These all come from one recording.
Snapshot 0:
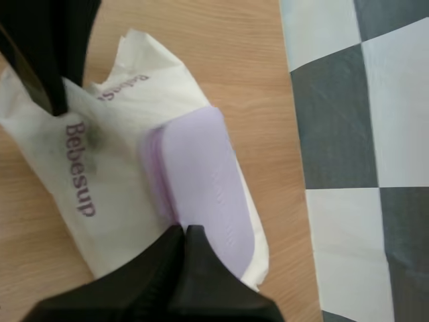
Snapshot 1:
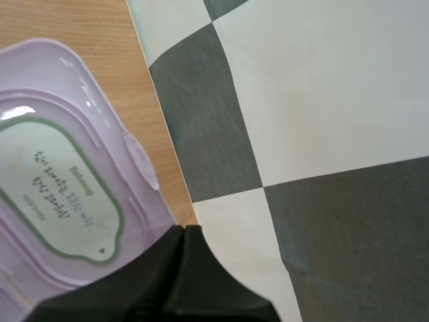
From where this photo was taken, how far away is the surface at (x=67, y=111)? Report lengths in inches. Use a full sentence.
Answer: The camera is separated from the surface at (x=67, y=111) by 7.7 inches.
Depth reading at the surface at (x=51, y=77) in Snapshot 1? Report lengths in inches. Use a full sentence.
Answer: As far as I can tell, the surface at (x=51, y=77) in Snapshot 1 is 7.7 inches from the camera.
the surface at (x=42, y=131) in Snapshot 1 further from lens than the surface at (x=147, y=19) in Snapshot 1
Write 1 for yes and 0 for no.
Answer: 0
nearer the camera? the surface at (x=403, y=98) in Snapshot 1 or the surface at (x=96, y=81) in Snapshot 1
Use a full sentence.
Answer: Of the surface at (x=403, y=98) in Snapshot 1 and the surface at (x=96, y=81) in Snapshot 1, the lower depth value goes to the surface at (x=403, y=98) in Snapshot 1.
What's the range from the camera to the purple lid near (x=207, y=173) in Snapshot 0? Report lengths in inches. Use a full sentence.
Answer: The z-distance from the camera to the purple lid near (x=207, y=173) in Snapshot 0 is 4.9 inches.
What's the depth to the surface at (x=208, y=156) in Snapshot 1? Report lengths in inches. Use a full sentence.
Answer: Measured from the camera, the surface at (x=208, y=156) in Snapshot 1 is 10.1 inches away.
